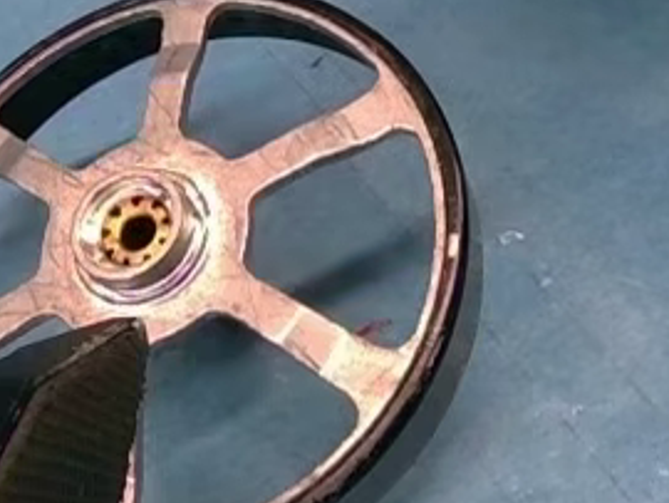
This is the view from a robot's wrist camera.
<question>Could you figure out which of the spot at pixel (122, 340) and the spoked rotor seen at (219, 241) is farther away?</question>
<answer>the spoked rotor seen at (219, 241)</answer>
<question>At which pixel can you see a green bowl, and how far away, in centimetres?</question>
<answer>no green bowl visible</answer>
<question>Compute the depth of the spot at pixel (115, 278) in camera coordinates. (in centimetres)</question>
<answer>12.1 cm</answer>
